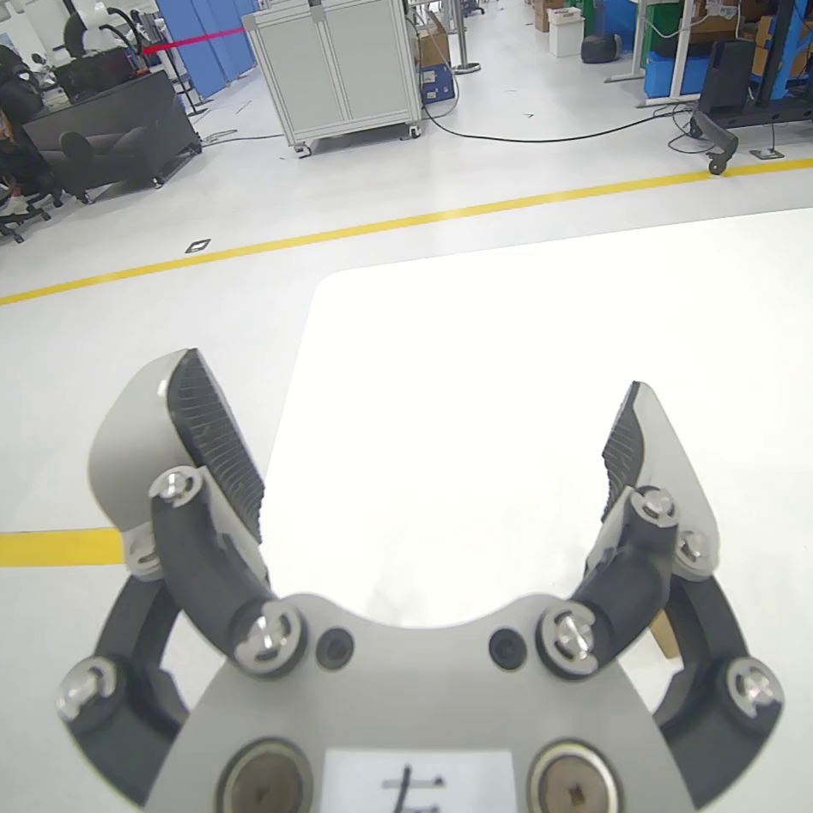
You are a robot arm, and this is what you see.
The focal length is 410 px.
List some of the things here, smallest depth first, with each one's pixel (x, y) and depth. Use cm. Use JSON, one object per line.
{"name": "green bin", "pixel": [664, 18], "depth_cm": 252.3}
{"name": "blue plastic bin", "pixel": [659, 69], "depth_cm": 254.0}
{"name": "cardboard box", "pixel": [433, 49], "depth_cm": 307.3}
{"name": "blue plastic bin", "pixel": [437, 83], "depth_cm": 326.3}
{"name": "white bin", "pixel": [567, 25], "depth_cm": 361.8}

